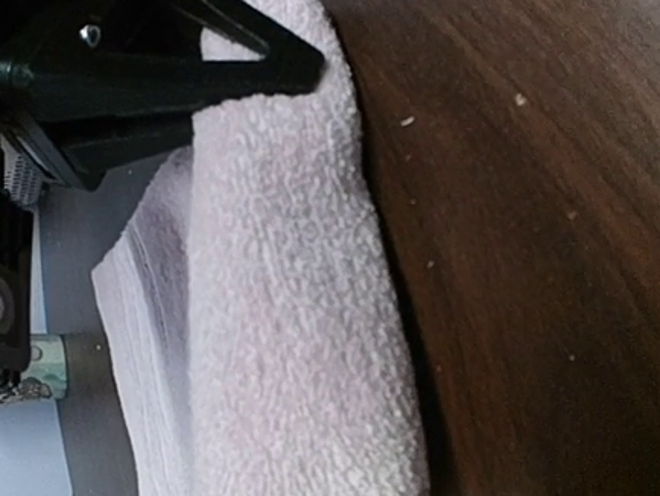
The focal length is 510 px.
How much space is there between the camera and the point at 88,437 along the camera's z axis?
0.422 metres

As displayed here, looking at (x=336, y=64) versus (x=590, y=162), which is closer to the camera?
(x=590, y=162)

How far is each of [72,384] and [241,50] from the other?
0.460 metres

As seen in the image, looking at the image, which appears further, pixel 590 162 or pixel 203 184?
pixel 203 184

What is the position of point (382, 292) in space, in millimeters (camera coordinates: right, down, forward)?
(12, 10, 114)

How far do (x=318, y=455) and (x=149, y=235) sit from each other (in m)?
0.171

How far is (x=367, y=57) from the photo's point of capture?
0.471ft

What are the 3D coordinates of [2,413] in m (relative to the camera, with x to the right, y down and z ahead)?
(-0.414, 0.203, 0.531)

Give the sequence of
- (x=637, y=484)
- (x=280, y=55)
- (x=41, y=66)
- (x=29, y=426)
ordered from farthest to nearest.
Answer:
(x=29, y=426)
(x=280, y=55)
(x=41, y=66)
(x=637, y=484)

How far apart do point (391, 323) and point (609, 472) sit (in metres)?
0.057

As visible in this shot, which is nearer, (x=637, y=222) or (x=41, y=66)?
(x=637, y=222)

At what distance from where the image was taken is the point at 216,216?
11.4 centimetres

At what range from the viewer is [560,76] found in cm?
9.7

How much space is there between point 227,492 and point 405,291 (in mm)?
67

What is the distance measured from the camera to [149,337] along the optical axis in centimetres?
23.2

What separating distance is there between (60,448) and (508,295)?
2.081 feet

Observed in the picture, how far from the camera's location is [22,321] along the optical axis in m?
0.120

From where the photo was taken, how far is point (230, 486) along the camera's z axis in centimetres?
8.8

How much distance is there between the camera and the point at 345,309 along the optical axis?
108mm

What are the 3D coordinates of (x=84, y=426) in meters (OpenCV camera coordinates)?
(-0.238, 0.171, 0.435)

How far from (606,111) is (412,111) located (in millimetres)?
53

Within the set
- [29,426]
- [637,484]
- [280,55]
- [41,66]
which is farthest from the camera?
[29,426]

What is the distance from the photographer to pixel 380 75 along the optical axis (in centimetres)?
13.9
